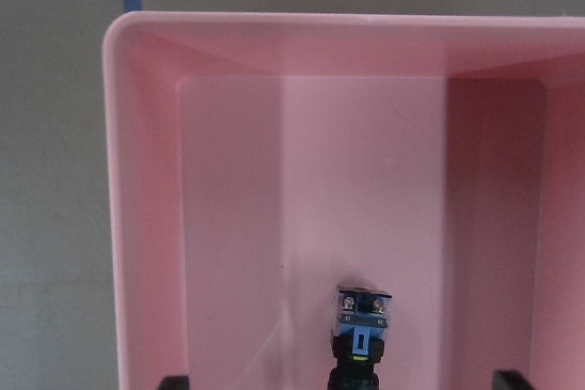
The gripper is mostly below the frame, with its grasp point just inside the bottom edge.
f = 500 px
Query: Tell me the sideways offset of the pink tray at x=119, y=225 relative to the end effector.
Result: Left by 8.3 centimetres.
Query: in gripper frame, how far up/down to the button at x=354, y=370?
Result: Down by 4.2 centimetres.
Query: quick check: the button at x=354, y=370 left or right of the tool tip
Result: Right.
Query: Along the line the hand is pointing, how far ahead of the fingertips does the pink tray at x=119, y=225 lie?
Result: 3.6 centimetres.
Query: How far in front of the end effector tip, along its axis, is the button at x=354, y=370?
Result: 10.3 centimetres.
